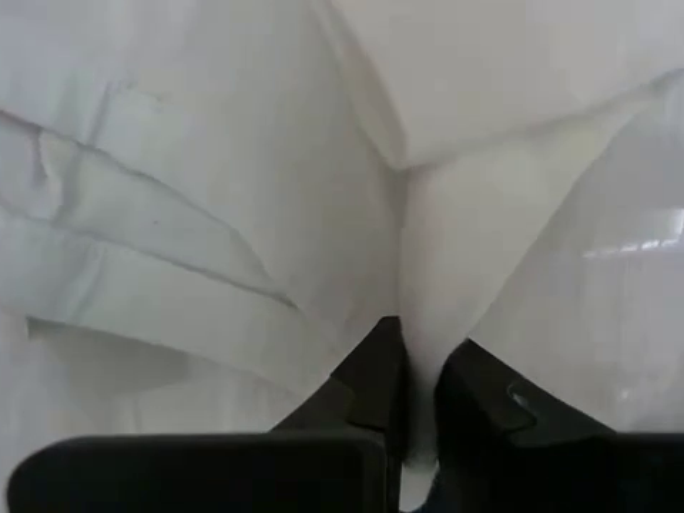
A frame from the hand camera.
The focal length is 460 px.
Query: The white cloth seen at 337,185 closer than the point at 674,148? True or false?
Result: True
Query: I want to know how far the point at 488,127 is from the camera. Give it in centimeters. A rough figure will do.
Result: 13 centimeters
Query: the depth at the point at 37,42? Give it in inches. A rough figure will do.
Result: 4 inches
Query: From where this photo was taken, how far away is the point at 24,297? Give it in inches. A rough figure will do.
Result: 5 inches
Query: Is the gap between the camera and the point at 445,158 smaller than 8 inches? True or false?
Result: True
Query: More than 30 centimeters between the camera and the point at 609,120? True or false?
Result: False
